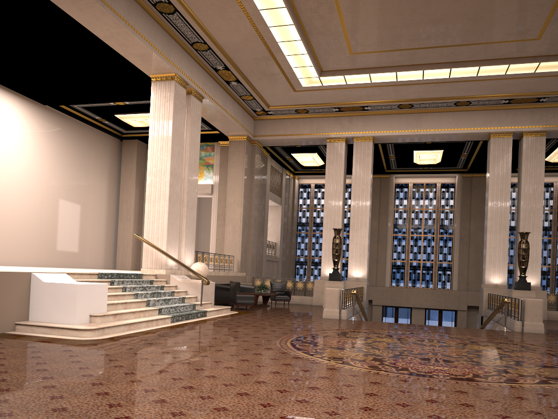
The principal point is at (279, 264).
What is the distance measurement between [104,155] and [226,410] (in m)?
17.5

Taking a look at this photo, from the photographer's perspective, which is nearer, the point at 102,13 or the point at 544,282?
the point at 102,13

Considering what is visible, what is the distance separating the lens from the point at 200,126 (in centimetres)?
1453

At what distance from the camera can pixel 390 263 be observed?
2415 cm

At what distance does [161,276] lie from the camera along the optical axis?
12813 millimetres

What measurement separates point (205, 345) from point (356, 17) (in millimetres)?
8976

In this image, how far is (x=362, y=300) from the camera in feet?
57.2

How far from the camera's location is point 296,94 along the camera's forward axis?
650 inches

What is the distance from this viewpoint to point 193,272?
38.9ft

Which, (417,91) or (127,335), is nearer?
(127,335)

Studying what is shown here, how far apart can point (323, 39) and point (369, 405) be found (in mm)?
11225

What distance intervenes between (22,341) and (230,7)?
28.8 ft

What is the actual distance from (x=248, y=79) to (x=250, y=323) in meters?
8.75

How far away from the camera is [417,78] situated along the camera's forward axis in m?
14.8

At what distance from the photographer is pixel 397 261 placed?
80.7ft

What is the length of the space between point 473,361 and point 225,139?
1456 cm

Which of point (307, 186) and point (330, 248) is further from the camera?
point (307, 186)

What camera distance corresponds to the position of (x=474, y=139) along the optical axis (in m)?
17.6

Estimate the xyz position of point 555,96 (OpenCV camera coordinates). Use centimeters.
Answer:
(890, -541, 1544)

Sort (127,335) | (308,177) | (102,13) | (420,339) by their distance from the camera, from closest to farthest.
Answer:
(127,335) < (420,339) < (102,13) < (308,177)

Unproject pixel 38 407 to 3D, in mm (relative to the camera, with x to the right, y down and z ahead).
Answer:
(-1892, 1125, 3776)

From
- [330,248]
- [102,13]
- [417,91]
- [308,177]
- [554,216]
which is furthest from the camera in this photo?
[308,177]

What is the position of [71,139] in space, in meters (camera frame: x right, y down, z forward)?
(-7.46, -4.51, 17.28)
